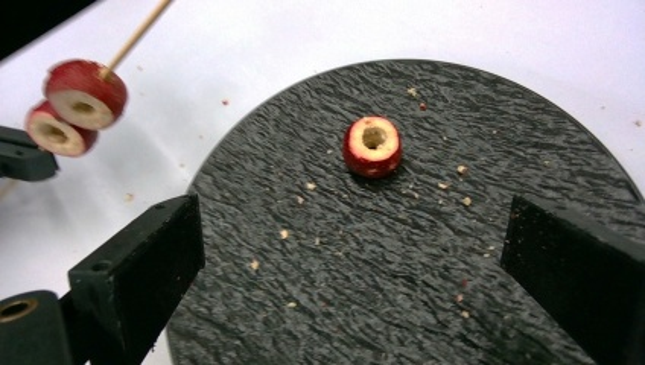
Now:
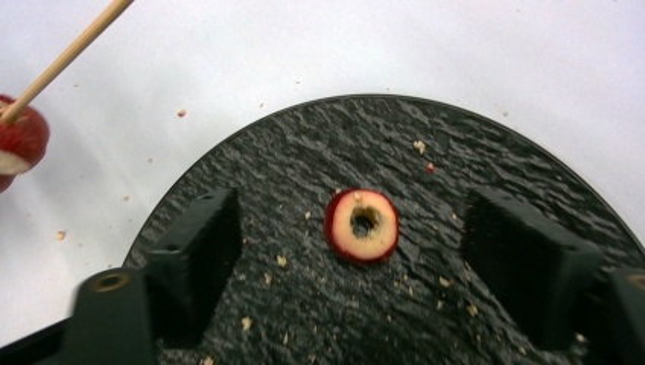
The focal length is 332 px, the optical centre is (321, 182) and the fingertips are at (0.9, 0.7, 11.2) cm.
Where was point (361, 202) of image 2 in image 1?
[370, 123]
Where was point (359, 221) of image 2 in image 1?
[370, 141]
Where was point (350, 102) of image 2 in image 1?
[356, 68]
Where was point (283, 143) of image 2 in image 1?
[304, 104]
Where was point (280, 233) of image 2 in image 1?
[307, 167]
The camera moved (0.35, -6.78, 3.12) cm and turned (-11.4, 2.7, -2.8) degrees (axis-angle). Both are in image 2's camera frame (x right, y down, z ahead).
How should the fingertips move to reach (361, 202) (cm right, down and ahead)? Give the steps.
In image 1: (370, 123)
Lens distortion: small
Without the rotation = (370, 123) rotated by (11.4, -2.7, 2.8) degrees = (361, 54)
Disparity in y = 54 - 202 = -148 px
Pixels from centre = 54 - 182 = -128 px
Depth = (focal length * move down - pixels from centre * move ahead) / disparity = (332 * (-6.78) - (-128) * 3.12) / (-148) = (-2250.96 - (-399.36)) / (-148) = -1851.6 / (-148) = 12.5 cm
Right of the camera = (x - centre x) * depth / focal length = (361 - 321) * 12.5 / 332 = 1.5 cm
Down from the camera = (y - centre y) * depth / focal length = (202 - 182) * 12.5 / 332 = 0.8 cm
Offset = (right, down, depth) - fingertips = (1.5, 0.8, 12.5) - (0.9, 0.7, 11.2) = (0.6, 0.1, 1.3) cm
Would closing now pinch that exact spot? maybe
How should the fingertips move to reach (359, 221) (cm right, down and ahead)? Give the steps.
In image 1: (370, 141)
Lens distortion: small
Without the rotation = (370, 141) rotated by (11.4, -2.7, 2.8) degrees = (360, 74)
Disparity in y = 74 - 221 = -147 px
Pixels from centre = 74 - 182 = -108 px
Depth = (focal length * move down - pixels from centre * move ahead) / disparity = (332 * (-6.78) - (-108) * 3.12) / (-147) = (-2250.96 - (-336.96)) / (-147) = -1914 / (-147) = 13.0 cm
Right of the camera = (x - centre x) * depth / focal length = (359 - 321) * 13.0 / 332 = 1.5 cm
Down from the camera = (y - centre y) * depth / focal length = (221 - 182) * 13.0 / 332 = 1.5 cm
Offset = (right, down, depth) - fingertips = (1.5, 1.5, 13.0) - (0.9, 0.7, 11.2) = (0.6, 0.8, 1.8) cm
Would closing now pinch that exact spot? maybe
